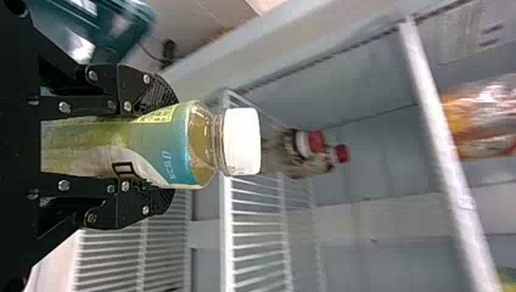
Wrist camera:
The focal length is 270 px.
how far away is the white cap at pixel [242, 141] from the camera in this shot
Around 14.2 centimeters.
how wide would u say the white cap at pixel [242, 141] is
Around 2.1 centimeters.
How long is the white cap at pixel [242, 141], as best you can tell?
Around 3.7 centimeters.
